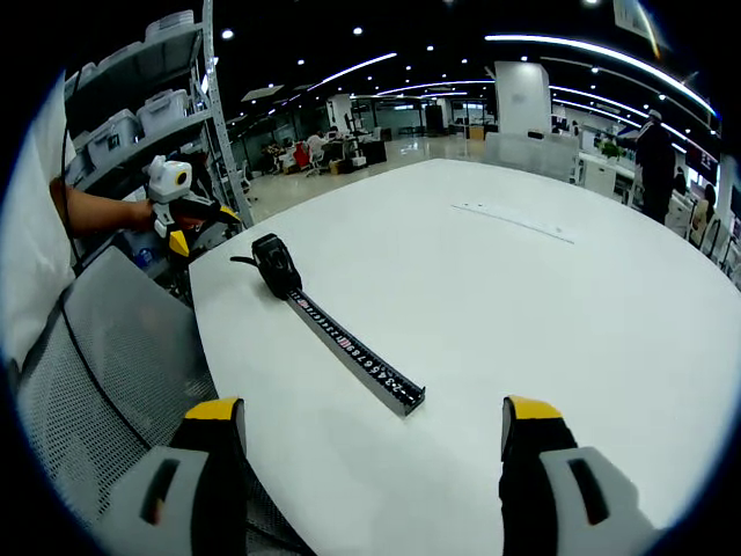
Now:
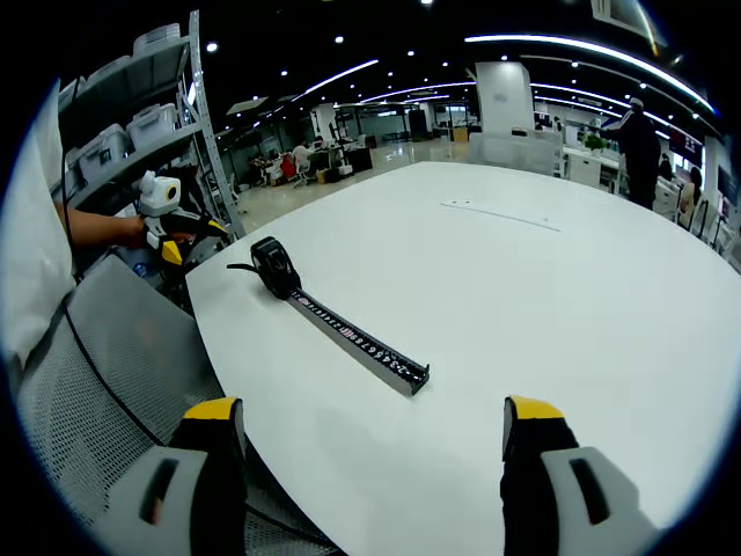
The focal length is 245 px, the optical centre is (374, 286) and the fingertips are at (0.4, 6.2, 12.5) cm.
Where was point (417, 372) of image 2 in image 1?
[413, 393]
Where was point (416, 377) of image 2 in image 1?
[411, 397]
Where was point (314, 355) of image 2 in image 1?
[309, 362]
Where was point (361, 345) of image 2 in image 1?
[357, 358]
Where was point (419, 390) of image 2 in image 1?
[413, 411]
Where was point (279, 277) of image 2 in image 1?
[279, 277]
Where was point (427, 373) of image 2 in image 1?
[423, 395]
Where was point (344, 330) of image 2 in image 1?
[341, 340]
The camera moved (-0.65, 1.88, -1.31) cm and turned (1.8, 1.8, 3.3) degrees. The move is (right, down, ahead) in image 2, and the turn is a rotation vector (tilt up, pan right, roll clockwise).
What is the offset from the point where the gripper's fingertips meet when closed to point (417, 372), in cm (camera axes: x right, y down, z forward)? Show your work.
Match in image 1: (413, 393)
Lens distortion: too large to triangulate
Estimated depth ≈ 20.4 cm
Right of the camera ≈ 3.8 cm
Down from the camera ≈ 7.6 cm
From the fingertips = (right, down, depth) − fingertips = (3.8, 7.6, 20.4) − (0.4, 6.2, 12.5) = (3.4, 1.4, 7.9) cm
Would the fingertips close on that exact spot? no
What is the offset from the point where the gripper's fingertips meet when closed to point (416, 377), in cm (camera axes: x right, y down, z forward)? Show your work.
Match in image 1: (411, 397)
Lens distortion: too large to triangulate
Estimated depth ≈ 20.1 cm
Right of the camera ≈ 3.6 cm
Down from the camera ≈ 7.9 cm
From the fingertips = (right, down, depth) − fingertips = (3.6, 7.9, 20.1) − (0.4, 6.2, 12.5) = (3.2, 1.7, 7.6) cm
Would the fingertips close on that exact spot? no
